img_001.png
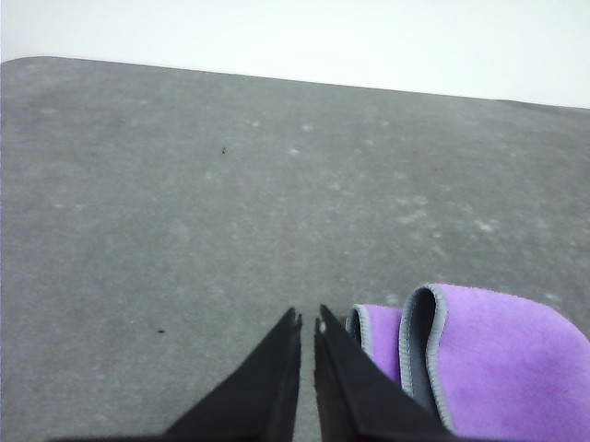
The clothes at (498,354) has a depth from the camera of 23.4 cm.
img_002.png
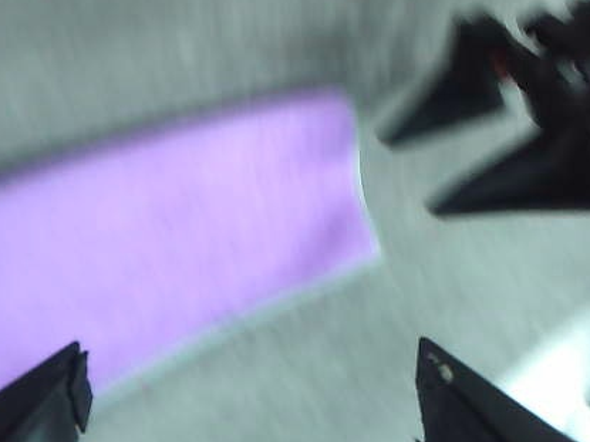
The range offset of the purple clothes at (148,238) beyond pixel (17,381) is 20.2 cm.
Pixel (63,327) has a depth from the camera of 28.5 cm.
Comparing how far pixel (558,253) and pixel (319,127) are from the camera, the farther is pixel (558,253).
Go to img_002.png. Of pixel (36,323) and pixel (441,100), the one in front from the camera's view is pixel (36,323).
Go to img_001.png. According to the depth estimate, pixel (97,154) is 41.9 cm from the camera.
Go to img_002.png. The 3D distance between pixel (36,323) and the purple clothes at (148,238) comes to 6.3 cm.
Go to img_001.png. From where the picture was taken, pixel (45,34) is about 64.0 cm away.
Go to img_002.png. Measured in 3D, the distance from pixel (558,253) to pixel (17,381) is 54.3 cm.
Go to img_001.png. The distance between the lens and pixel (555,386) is 21.8 cm.
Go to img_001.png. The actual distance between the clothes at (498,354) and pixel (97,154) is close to 39.1 cm.
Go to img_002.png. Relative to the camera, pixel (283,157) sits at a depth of 36.1 cm.
